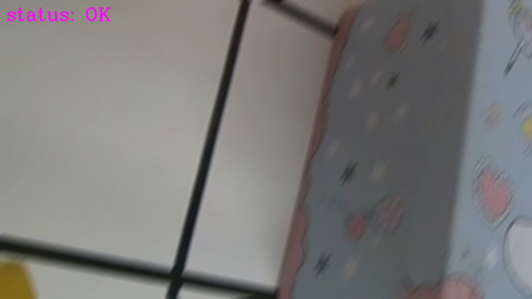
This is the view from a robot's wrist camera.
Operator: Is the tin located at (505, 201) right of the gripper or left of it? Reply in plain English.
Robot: From what I can see, right.
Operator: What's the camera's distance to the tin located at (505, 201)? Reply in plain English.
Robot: That's 18.4 centimetres.
